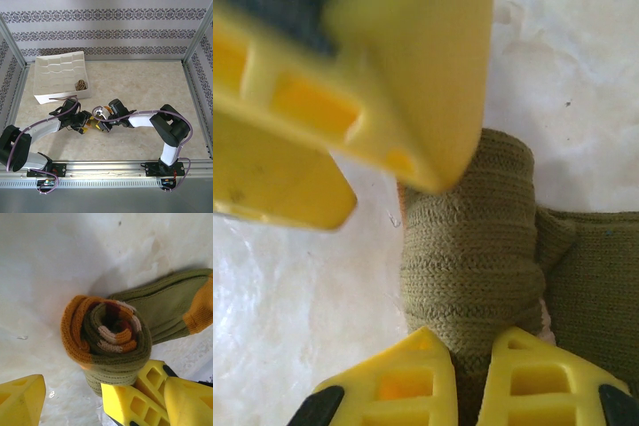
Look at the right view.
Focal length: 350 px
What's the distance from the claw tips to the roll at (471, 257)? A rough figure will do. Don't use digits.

Three centimetres

